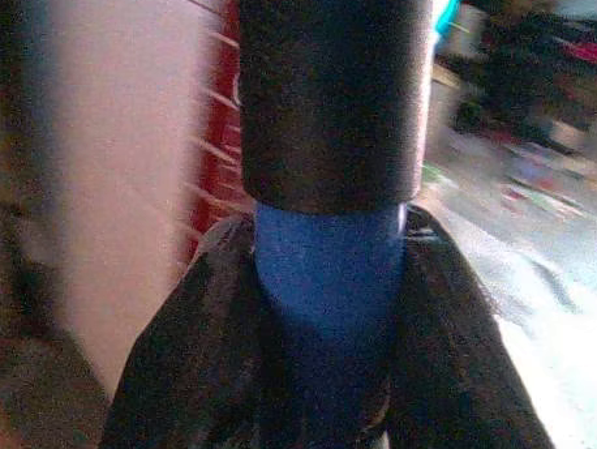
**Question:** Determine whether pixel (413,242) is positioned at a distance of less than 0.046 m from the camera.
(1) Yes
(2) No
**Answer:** (2)

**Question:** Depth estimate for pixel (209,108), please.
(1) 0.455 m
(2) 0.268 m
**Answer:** (1)

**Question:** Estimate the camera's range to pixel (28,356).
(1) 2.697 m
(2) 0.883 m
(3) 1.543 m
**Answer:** (2)

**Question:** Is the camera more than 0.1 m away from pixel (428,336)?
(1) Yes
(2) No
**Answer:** (2)

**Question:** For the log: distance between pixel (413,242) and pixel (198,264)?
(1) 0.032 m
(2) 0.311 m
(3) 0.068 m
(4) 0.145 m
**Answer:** (1)

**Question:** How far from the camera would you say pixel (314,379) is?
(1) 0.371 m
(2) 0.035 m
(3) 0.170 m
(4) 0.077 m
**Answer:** (4)

